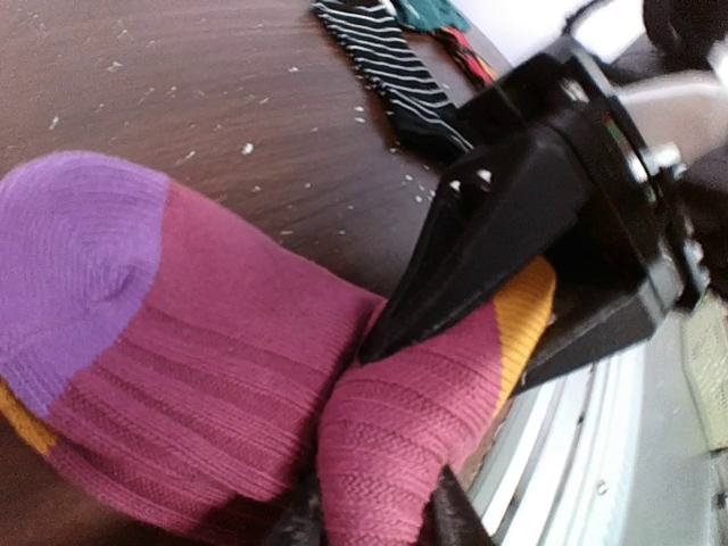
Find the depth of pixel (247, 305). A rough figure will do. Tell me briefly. Close to 94 millimeters.
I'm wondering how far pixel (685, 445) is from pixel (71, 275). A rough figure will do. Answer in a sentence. It's about 557 millimeters.
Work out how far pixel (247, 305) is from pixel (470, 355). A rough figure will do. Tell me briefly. ~56 millimeters
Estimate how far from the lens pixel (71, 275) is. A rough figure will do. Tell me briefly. Somewhere near 66 millimeters.
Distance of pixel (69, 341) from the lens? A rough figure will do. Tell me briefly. 63 millimeters from the camera.
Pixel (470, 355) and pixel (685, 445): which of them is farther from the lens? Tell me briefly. Pixel (685, 445), I'd say.
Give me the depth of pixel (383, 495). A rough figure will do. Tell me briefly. Around 64 millimeters.
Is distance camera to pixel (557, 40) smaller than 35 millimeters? nope
